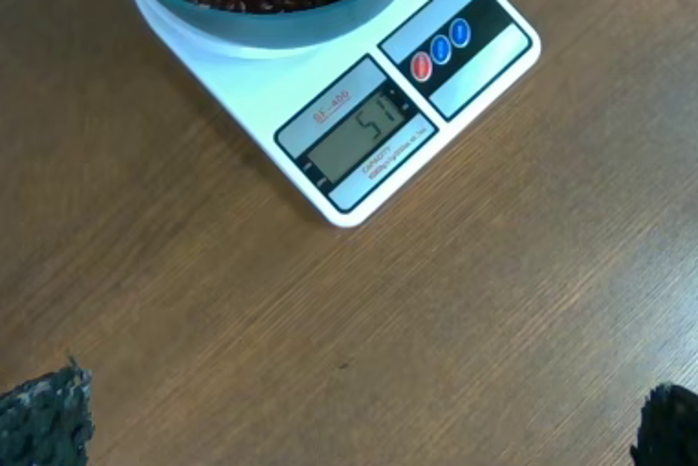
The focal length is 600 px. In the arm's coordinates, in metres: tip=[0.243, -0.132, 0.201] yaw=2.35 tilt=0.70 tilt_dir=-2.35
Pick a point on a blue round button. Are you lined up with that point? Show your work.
Blue round button: pixel (460, 28)
Spot straight below the gripper: (375, 369)
Offset right in the image ≈ 0.045 m
Offset up in the image ≈ 0.179 m
Image right, in the arm's axes = (cos(yaw), sin(yaw)) = (cos(2.35), sin(2.35)) = (-0.703, 0.711)
Image up, in the arm's axes = (-sin(yaw), cos(yaw)) = (-0.711, -0.703)
Move = offset right * image right + offset up * image up = 0.045 * (-0.703, 0.711) + 0.179 * (-0.711, -0.703) = (-0.159, -0.094) m
New position = tip + move = (0.243, -0.132) + (-0.159, -0.094) = (0.084, -0.226) m
Distance to move = sqrt((-0.159)^2 + (-0.094)^2) = 0.185 m
Lined up (within 0.02 m)? 0.185 >= 0.02, so no
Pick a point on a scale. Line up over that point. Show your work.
Scale: pixel (356, 105)
Spot straight below the gripper: (375, 369)
Offset right in the image ≈ -0.011 m
Offset up in the image ≈ 0.134 m
Image right, in the arm's axes = (cos(yaw), sin(yaw)) = (cos(2.35), sin(2.35)) = (-0.703, 0.711)
Image up, in the arm's axes = (-sin(yaw), cos(yaw)) = (-0.711, -0.703)
Move = offset right * image right + offset up * image up = -0.011 * (-0.703, 0.711) + 0.134 * (-0.711, -0.703) = (-0.088, -0.102) m
New position = tip + move = (0.243, -0.132) + (-0.088, -0.102) = (0.155, -0.234) m
Distance to move = sqrt((-0.088)^2 + (-0.102)^2) = 0.135 m
Lined up to begin with (within 0.02 m)? 0.135 >= 0.02, so no
